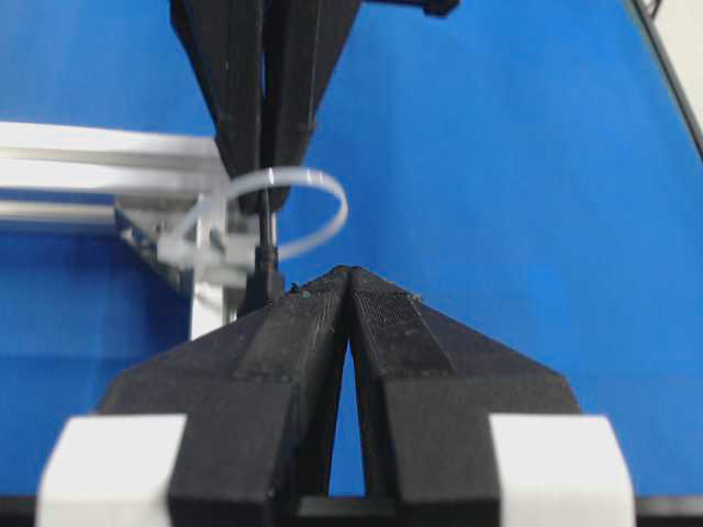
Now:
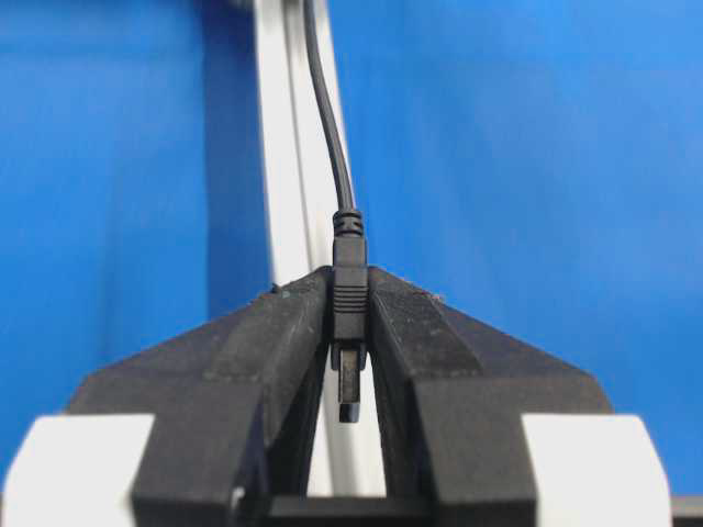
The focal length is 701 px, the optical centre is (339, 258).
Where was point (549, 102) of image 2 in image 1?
hidden
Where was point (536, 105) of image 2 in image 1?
hidden
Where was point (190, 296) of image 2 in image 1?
out of view
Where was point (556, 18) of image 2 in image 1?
[562, 308]
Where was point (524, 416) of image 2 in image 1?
on the gripper
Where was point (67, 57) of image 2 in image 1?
out of view
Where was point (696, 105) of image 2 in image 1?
out of view
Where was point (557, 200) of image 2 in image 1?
out of view
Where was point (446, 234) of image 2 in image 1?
out of view
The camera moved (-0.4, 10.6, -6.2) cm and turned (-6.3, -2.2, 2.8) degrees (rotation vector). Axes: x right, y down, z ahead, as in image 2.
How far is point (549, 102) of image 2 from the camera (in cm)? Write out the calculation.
In image 1: hidden, so can't triangulate
Depth by eye ≈ 31.8 cm
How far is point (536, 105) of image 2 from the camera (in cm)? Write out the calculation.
In image 1: hidden, so can't triangulate
Depth by eye ≈ 31.5 cm
